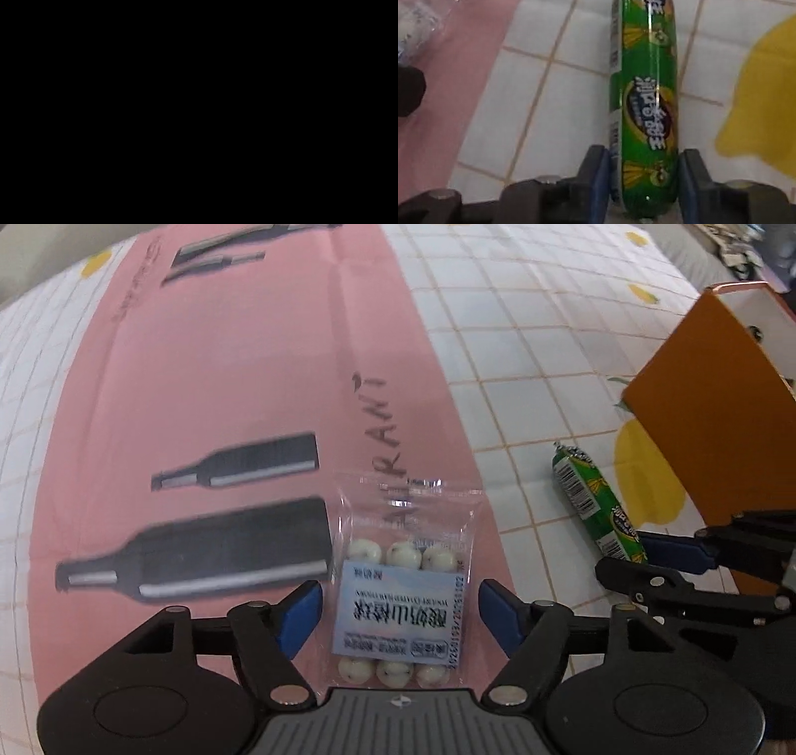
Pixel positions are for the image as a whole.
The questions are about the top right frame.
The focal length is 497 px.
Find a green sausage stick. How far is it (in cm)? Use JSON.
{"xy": [647, 74], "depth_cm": 14.4}
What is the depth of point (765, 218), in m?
0.081
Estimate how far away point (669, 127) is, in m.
0.140
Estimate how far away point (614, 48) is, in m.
0.153
